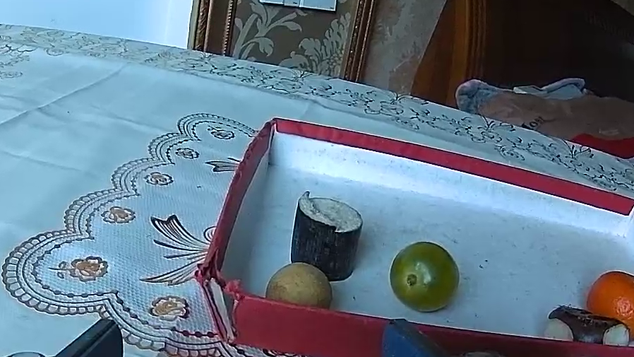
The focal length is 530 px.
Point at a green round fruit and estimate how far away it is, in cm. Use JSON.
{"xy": [426, 274], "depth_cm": 23.7}
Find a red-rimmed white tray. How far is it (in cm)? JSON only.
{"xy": [531, 239], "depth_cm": 33.5}
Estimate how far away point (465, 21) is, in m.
1.130
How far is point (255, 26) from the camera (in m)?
0.952
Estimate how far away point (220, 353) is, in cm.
20.7
